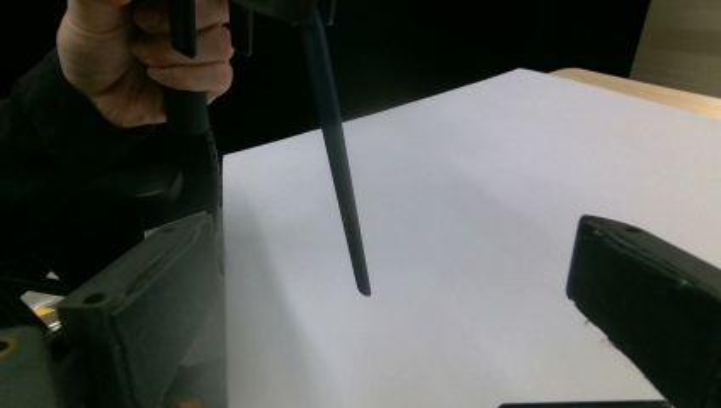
(1) What is the depth value of point (56, 204)? Reply in plain English.
Solution: Roughly 26.2 cm from the viewpoint.
(2) What is the depth value of point (293, 119)? Reply in plain English.
Solution: Roughly 81.6 cm from the viewpoint.
(3) What is the depth value of point (482, 181)? Reply in plain English.
Solution: Roughly 35.8 cm from the viewpoint.
(4) What is the depth value of point (645, 50)? Reply in plain English.
Solution: Roughly 139.6 cm from the viewpoint.
(5) What is the depth value of point (687, 272)? Reply in plain English.
Solution: Roughly 6.4 cm from the viewpoint.
(6) What is the depth value of point (150, 60)? Reply in plain English.
Solution: Roughly 18.7 cm from the viewpoint.
(7) Range to point (361, 332)? Reply in plain English.
Solution: About 24.0 cm from the camera.
